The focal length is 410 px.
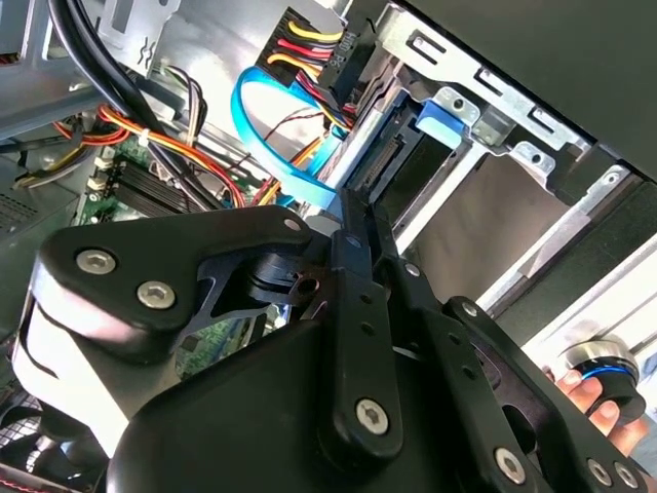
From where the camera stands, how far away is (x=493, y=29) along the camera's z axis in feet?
0.378

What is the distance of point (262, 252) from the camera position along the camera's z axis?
4.08 inches

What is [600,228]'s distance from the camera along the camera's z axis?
143 mm

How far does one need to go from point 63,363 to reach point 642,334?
1.503 ft

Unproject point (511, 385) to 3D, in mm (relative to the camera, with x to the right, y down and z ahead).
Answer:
(46, 35, 100)

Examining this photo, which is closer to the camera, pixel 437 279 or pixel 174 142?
pixel 174 142

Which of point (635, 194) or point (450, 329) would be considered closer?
point (450, 329)

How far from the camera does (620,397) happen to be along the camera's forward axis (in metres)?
0.353

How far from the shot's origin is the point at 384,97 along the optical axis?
0.162m

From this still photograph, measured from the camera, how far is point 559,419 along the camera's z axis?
8.7cm

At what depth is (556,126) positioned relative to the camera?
0.132m

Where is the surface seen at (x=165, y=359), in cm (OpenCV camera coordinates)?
(-2.9, 2.1, 7.3)

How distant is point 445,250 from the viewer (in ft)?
0.902

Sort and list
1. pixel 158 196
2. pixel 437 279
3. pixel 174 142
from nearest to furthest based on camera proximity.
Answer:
pixel 174 142 → pixel 437 279 → pixel 158 196

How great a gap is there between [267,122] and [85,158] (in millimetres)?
143

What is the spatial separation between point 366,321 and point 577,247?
0.341ft

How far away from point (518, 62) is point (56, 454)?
388 millimetres

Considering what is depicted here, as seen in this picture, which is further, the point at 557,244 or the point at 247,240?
the point at 557,244

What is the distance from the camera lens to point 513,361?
0.334 feet

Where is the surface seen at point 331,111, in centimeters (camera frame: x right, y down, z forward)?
(0.2, -6.3, 19.4)

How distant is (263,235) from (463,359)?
0.056 metres

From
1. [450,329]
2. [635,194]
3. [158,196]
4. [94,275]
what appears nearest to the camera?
[94,275]

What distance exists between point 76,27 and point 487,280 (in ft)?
0.682
